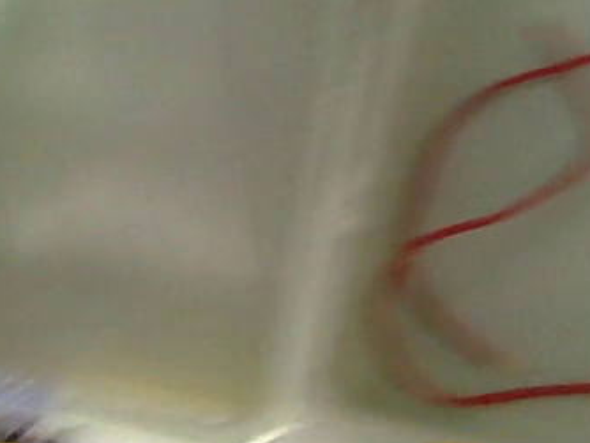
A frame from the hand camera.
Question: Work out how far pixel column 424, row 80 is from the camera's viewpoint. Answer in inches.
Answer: 11.4

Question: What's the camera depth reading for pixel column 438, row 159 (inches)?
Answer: 10.9

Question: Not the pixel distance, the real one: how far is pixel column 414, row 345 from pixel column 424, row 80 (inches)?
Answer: 4.3

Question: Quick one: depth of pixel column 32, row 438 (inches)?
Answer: 10.6

